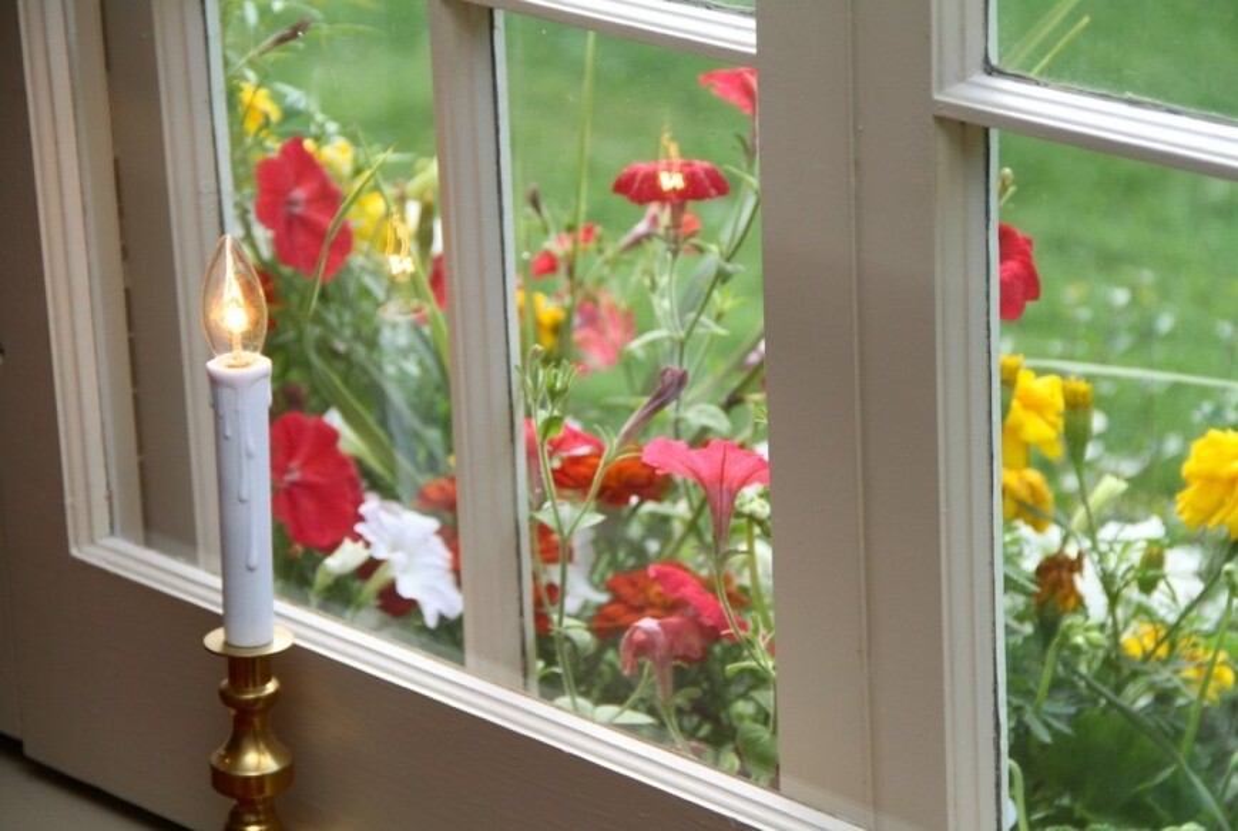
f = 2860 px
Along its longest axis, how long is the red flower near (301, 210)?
Around 0.07 m, longest side.
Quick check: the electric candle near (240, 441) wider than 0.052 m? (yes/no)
no
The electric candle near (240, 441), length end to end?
Estimated 0.19 m.
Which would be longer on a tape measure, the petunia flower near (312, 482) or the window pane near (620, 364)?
The window pane, in real size.
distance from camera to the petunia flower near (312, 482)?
Somewhere near 1.48 m.
